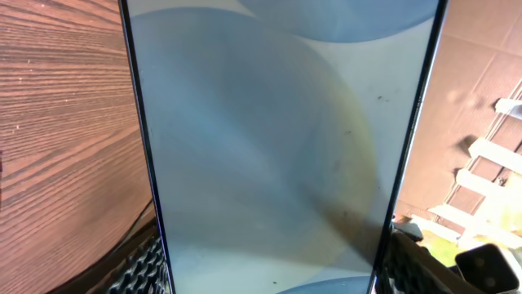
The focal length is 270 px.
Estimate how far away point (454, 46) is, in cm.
78.1
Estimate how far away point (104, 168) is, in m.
0.310
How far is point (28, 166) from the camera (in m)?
0.220
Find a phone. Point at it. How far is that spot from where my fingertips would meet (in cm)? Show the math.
Where the fingertips would meet: at (258, 241), depth ≈ 9.5 cm
Phone: at (281, 82), depth ≈ 7.0 cm
Forward = object depth − fingertip depth = 7.0 − 9.5 = -2.5 cm
Right of the fingertips ≈ 0.6 cm
Down from the fingertips ≈ -5.1 cm
Distance = √(forward² + right² + down²) = √((-2.5)² + 0.6² + (-5.1)²) = 5.7 cm
